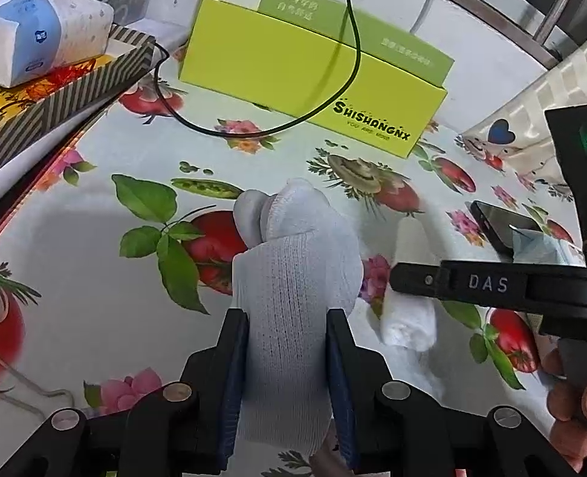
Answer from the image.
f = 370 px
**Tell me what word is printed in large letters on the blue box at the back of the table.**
The box is yellow-green rather than blue, and the large word on it is "Shishangnx".

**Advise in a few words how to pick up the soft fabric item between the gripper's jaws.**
Pinch it gently and lift slowly.

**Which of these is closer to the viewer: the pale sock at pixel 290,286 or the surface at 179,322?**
the pale sock at pixel 290,286

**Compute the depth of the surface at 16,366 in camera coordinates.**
approximately 0.118 meters

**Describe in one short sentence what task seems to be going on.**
The gripper seems to be picking up or arranging a pale sock-like fabric item on the table.

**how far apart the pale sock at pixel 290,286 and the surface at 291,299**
approximately 0.004 meters

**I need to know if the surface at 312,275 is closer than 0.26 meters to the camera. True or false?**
true

